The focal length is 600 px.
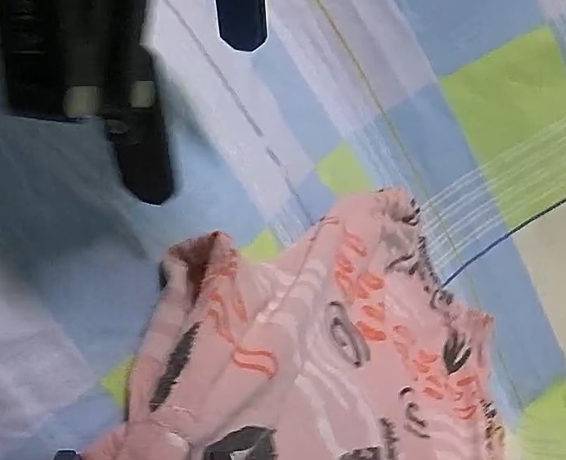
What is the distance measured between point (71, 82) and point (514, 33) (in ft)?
1.925

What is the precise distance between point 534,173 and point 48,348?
0.588m

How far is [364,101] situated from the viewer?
1.964ft

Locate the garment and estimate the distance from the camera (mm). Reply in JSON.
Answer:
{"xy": [318, 381], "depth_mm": 237}

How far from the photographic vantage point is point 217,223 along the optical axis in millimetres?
252

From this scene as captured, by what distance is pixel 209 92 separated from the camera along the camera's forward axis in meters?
0.317

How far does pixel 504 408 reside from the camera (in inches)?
24.08

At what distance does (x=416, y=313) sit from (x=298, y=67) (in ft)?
0.910

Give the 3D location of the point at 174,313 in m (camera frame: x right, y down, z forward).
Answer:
(-0.035, 0.027, 0.198)

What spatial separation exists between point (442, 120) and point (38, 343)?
53.3 cm

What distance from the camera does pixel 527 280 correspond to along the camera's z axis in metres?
0.641

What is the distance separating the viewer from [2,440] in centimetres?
13.0

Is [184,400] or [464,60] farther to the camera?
[464,60]

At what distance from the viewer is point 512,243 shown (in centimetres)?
63.7

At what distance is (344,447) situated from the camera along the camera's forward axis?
23.2 cm

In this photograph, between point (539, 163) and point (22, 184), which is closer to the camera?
point (22, 184)

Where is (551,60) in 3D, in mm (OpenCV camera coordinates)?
(291, -186, 598)

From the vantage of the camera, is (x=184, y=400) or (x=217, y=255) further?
(x=217, y=255)
